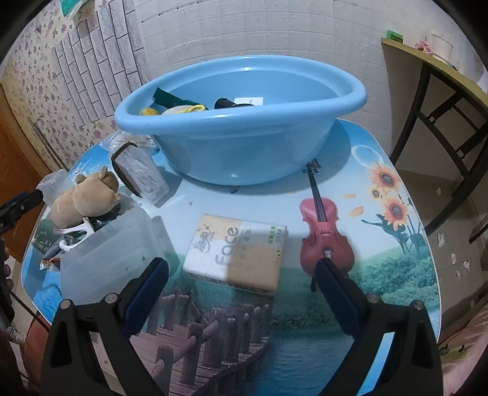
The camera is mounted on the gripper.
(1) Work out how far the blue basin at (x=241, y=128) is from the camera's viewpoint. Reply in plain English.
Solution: 0.09 m or so.
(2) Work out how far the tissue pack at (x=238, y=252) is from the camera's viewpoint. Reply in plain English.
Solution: 0.12 m or so.
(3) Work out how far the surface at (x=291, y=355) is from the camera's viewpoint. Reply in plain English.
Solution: 0.09 m or so.
